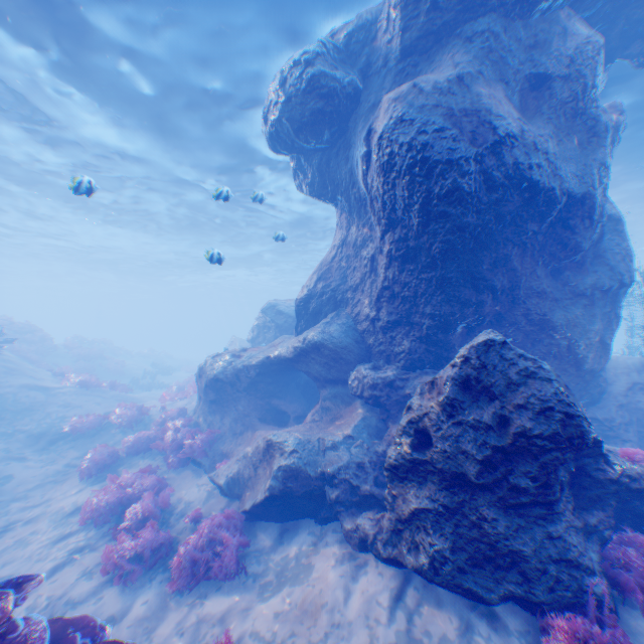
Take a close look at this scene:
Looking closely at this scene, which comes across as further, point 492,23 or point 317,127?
point 317,127

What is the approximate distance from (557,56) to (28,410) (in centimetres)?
2032

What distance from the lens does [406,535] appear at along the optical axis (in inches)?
193

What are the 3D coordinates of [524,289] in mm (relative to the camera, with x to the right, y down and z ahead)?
(4578, -738, 7270)

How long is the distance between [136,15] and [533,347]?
1431 cm

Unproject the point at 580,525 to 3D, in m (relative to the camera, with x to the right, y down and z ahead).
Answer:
(3.69, 2.91, 4.61)

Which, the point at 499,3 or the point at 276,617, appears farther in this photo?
the point at 499,3

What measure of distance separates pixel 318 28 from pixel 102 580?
1515 cm

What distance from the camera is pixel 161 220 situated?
86.1ft

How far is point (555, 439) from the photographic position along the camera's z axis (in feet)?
13.7

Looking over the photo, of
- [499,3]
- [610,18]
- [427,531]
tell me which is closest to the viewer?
[427,531]

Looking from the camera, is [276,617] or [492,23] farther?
[492,23]

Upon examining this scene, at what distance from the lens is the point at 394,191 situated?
6.55 metres

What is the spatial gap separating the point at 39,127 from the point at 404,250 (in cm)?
1785

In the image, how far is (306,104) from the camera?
7930 millimetres

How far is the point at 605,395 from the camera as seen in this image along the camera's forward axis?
8961mm

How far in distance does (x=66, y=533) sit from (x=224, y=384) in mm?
5365

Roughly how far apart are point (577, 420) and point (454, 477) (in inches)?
69.9

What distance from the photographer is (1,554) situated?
7574mm

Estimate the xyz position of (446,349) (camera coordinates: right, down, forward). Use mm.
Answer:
(3020, 672, 7824)

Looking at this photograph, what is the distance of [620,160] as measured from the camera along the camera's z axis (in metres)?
16.5

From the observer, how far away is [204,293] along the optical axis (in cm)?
7100

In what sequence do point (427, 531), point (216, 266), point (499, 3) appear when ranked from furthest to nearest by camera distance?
point (216, 266)
point (499, 3)
point (427, 531)
